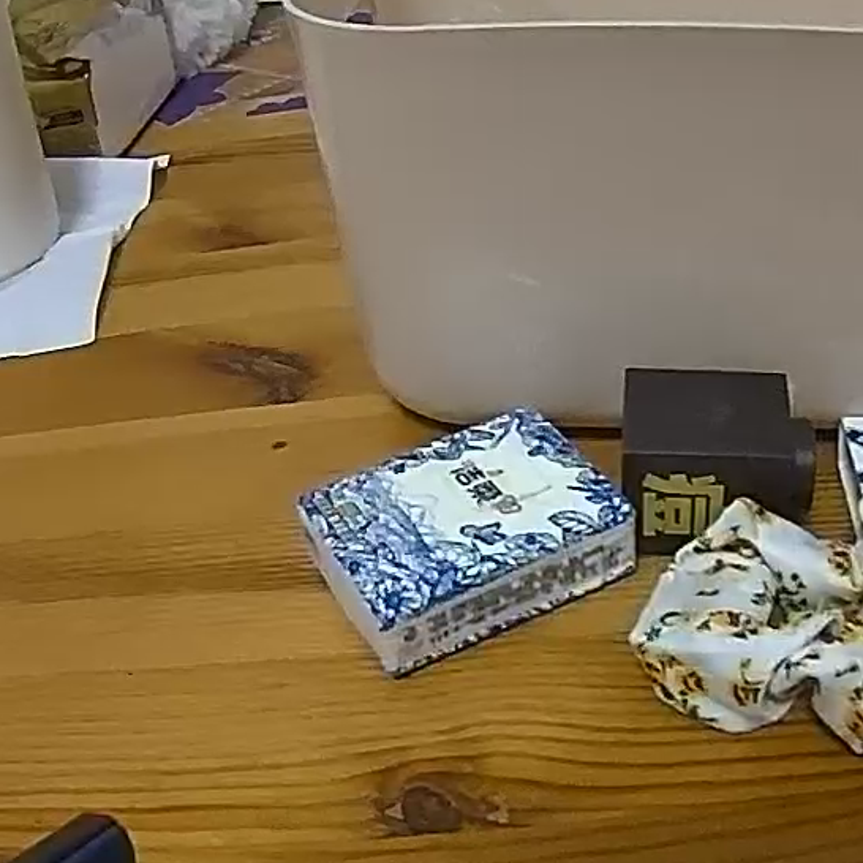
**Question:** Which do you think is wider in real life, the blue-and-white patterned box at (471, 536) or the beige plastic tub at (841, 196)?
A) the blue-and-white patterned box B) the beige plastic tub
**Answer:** B

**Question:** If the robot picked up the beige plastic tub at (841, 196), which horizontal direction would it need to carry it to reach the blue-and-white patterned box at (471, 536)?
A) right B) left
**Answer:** B

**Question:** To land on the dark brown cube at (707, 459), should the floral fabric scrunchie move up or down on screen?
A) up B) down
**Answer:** A

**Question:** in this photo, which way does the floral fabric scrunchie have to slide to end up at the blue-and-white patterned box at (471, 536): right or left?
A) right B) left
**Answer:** B

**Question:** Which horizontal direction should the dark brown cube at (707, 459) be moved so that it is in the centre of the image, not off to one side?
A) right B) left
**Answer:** B

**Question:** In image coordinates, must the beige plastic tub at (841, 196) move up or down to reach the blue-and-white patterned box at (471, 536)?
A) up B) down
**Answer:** B

